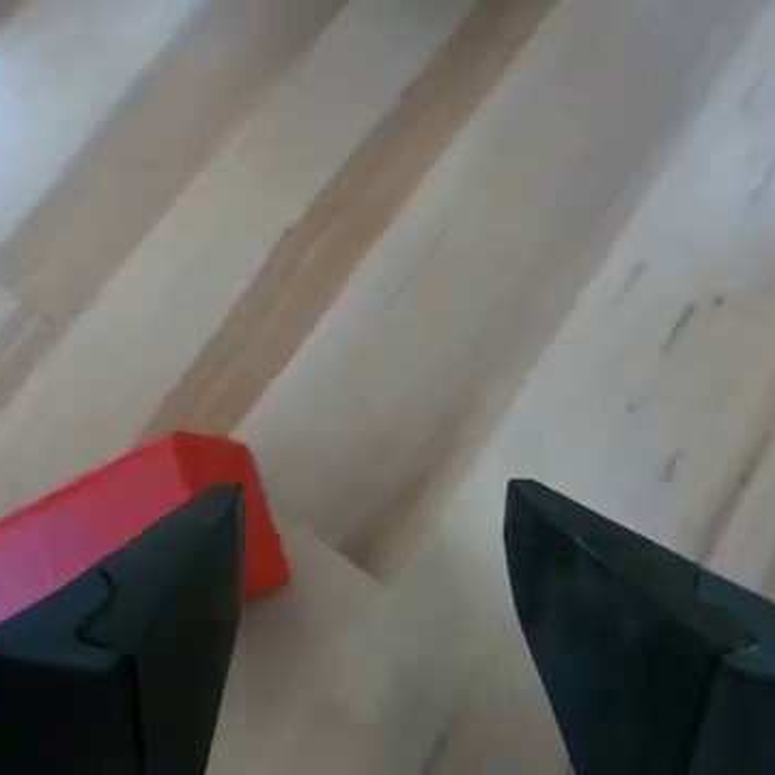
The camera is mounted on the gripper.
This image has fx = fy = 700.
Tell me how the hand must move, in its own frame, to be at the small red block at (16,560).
I'd say 2.5 inches left, 0.6 inches down and 0.3 inches forward.

